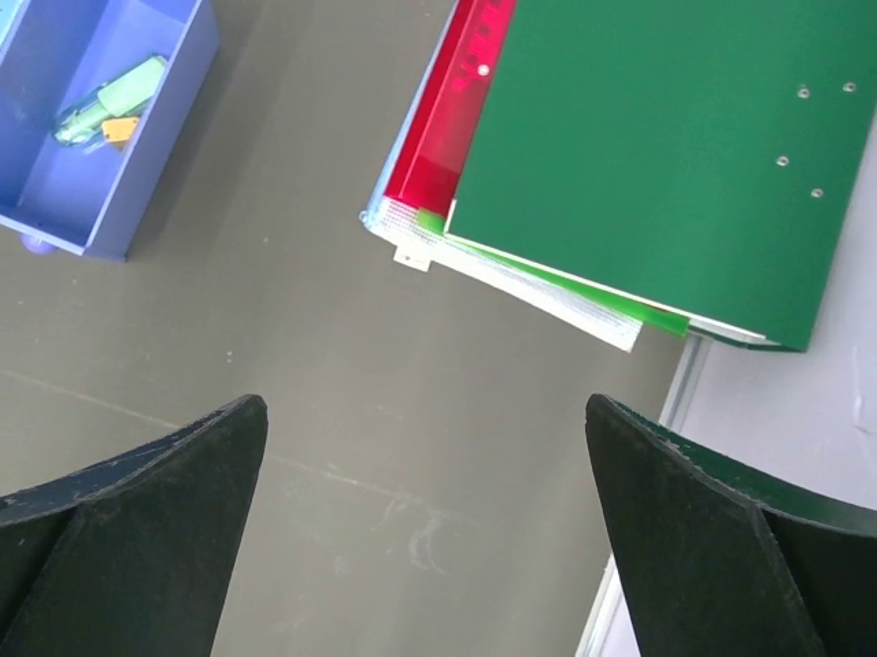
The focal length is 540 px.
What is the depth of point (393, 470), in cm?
40.6
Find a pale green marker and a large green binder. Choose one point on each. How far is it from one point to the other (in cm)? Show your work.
Pale green marker: at (124, 96), depth ≈ 33.7 cm
Large green binder: at (668, 147), depth ≈ 39.1 cm
Offset across the image ≈ 36.9 cm
Depth offset = 39.1 − 33.7 = 5.4 cm
Total distance = √(offset across the image² + depth offset²) = √(36.9² + 5.4²) = 37.3 cm
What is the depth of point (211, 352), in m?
0.37
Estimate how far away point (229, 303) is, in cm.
37.5
